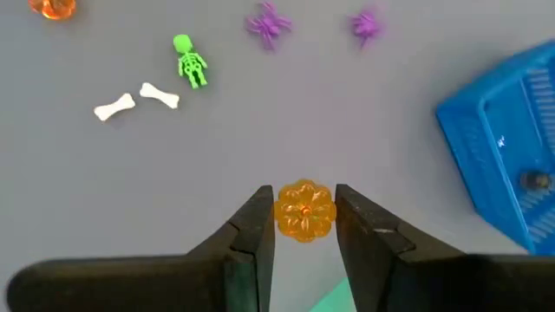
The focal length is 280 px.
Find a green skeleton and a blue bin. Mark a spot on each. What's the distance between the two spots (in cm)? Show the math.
Green skeleton: pixel (192, 61), depth ~ 18.3 cm
Blue bin: pixel (496, 117), depth ~ 25.2 cm
Offset in the image plane ~ 25.6 cm
Depth offset = 25.2 - 18.3 = 6.9 cm
Straight-line distance = sqrt(offset in the image plane**2 + depth offset**2) = sqrt(25.6**2 + 6.9**2) = 26.5 cm
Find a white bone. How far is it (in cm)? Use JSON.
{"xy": [149, 91], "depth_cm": 18.6}
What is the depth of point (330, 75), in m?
0.214
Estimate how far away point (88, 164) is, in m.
0.188
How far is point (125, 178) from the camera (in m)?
0.195
